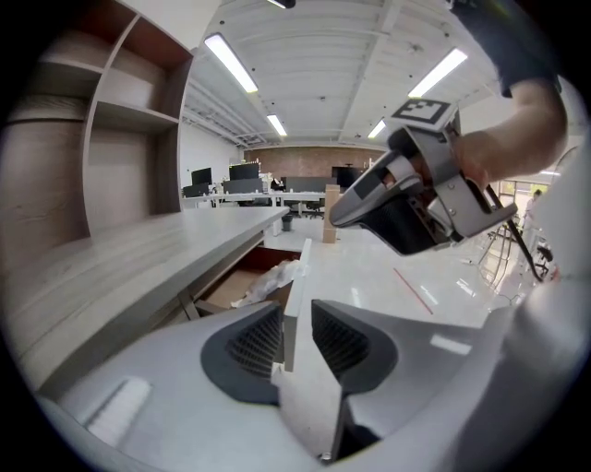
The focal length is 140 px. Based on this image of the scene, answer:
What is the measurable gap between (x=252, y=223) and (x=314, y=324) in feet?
0.454

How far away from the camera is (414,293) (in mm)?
977

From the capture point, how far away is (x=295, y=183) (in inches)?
87.89

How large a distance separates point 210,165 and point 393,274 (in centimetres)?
500.0

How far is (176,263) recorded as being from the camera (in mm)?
70

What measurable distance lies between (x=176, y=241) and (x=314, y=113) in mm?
4348

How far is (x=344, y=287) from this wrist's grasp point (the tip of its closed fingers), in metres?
1.195

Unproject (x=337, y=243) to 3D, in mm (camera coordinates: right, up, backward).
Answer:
(617, -139, -2161)

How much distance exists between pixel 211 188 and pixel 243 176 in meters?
0.877

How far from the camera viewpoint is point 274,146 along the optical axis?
4.619 metres

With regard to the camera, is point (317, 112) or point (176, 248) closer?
point (176, 248)

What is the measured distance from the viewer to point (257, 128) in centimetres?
374.2

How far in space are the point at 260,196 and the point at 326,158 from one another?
11.495 feet

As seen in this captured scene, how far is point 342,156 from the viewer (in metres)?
4.523

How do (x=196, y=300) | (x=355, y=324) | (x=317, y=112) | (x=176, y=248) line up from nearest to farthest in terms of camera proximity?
(x=355, y=324), (x=176, y=248), (x=196, y=300), (x=317, y=112)

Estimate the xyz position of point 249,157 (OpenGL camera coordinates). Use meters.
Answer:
(-1.904, 3.052, -4.851)

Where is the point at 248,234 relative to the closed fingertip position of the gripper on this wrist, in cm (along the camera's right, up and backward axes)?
(-6.4, 5.4, -4.0)

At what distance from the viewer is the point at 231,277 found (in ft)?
0.877

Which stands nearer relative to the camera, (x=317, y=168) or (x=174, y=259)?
(x=174, y=259)

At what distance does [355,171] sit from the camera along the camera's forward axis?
4.494 meters

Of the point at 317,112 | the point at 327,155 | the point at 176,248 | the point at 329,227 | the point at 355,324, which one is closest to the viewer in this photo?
the point at 355,324

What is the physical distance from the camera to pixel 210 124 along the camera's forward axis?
9.260 ft

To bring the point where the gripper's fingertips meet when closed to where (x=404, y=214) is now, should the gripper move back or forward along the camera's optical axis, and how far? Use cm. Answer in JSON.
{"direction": "forward", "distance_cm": 2.6}

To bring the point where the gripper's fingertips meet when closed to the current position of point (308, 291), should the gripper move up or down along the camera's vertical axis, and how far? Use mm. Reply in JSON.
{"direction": "down", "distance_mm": 422}

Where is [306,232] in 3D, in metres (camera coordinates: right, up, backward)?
(0.150, 0.048, -2.783)

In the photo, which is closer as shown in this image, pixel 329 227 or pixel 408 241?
pixel 408 241

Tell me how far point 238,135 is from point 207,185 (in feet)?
8.907
